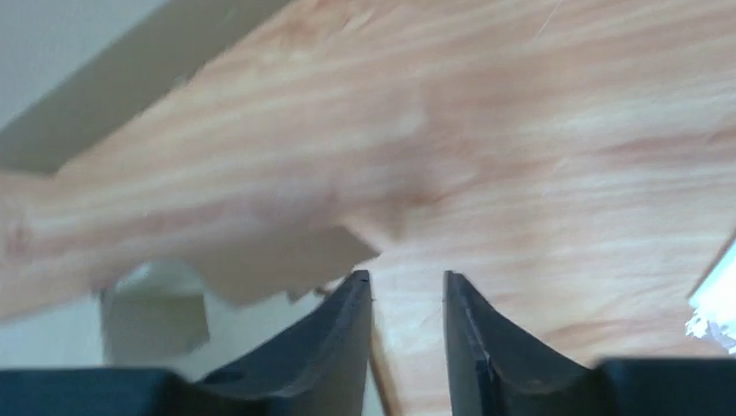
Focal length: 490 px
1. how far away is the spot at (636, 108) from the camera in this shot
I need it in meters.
around 0.235 meters
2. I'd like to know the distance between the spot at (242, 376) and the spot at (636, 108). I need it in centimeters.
around 23.5 centimeters
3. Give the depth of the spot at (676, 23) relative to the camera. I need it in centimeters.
around 22.5 centimeters
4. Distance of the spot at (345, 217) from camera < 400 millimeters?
yes
